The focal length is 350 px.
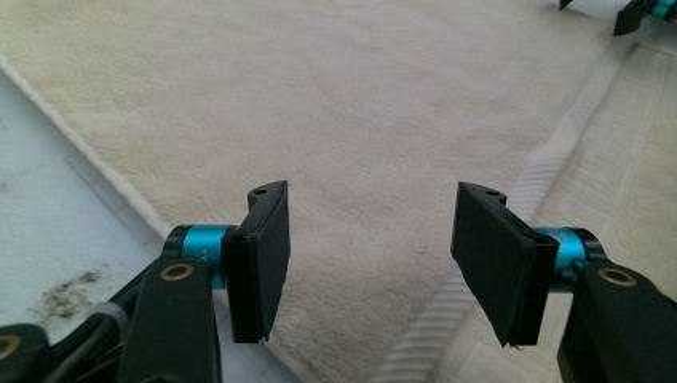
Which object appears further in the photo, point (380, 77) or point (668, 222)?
point (380, 77)

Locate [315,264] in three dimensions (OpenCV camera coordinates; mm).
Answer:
(-9, 29, 141)

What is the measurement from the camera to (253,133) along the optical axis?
186 millimetres

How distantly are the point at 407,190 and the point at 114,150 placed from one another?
0.482 feet

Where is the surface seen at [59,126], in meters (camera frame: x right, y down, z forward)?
(-0.146, -0.034, 0.180)

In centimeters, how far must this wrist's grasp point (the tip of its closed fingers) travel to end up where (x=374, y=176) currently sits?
6.2

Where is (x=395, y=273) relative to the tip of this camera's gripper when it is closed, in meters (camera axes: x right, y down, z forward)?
(0.013, 0.026, 0.027)

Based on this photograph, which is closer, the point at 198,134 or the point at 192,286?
the point at 192,286

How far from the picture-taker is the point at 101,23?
0.828 ft

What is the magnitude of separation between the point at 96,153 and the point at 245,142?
0.072 m

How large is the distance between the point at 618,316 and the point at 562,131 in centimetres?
18.6

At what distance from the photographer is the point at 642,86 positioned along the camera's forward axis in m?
0.248

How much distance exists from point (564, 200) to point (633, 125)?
9.9 centimetres

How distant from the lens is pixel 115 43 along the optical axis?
23.5cm

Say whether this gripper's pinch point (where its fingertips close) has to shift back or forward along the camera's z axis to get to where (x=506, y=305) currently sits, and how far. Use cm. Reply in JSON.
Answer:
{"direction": "back", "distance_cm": 4.0}

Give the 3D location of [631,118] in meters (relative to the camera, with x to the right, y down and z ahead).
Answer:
(0.190, -0.047, 0.223)

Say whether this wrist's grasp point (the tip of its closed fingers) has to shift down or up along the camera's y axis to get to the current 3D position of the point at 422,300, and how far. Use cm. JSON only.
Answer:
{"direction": "down", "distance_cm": 3.5}

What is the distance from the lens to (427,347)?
4.87 inches

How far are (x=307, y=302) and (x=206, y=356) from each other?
84mm

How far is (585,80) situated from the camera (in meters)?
0.248

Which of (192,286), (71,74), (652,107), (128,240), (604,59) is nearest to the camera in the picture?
(192,286)

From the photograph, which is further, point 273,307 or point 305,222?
point 305,222

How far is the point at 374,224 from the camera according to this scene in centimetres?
15.5

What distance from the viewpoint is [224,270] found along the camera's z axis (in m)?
0.078

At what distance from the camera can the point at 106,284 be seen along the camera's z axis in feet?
0.423

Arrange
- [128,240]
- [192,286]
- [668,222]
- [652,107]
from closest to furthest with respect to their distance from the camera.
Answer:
[192,286]
[128,240]
[668,222]
[652,107]

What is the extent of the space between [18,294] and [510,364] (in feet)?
0.585
